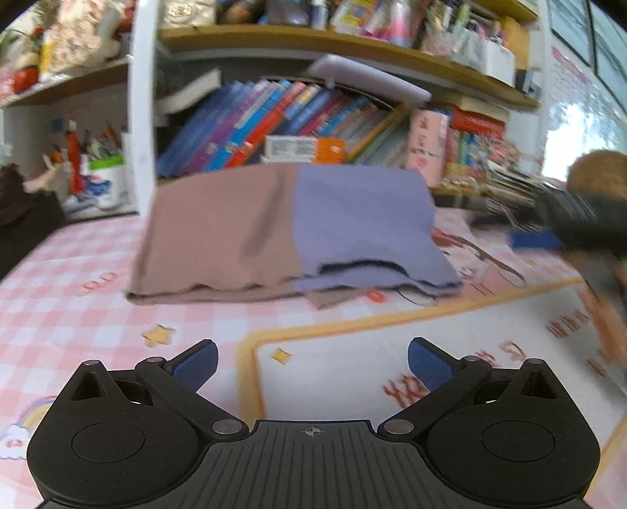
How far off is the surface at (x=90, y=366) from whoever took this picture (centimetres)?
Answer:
7.4 cm
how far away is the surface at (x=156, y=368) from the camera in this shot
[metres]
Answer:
0.083 m
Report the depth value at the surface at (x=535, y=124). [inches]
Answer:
22.8 in
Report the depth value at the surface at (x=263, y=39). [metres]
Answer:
0.405 m
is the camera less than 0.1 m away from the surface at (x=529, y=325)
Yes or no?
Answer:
no
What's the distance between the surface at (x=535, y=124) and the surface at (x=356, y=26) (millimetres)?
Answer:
572 mm
